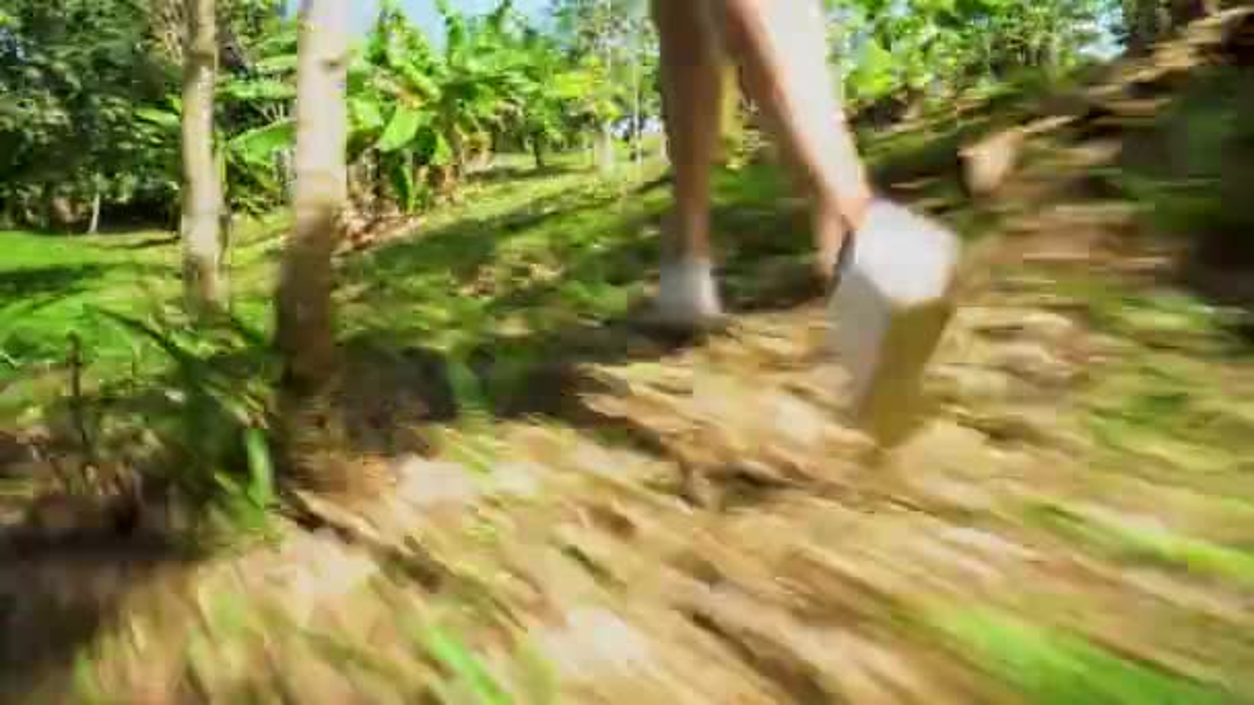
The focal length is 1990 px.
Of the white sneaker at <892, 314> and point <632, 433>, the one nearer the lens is the white sneaker at <892, 314>.
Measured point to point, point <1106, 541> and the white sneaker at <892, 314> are thirty-two centimetres apart.
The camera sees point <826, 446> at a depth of two hundred thirty-four centimetres.
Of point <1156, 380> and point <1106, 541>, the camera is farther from point <1156, 380>.
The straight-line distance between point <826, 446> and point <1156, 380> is thirty-nine centimetres.
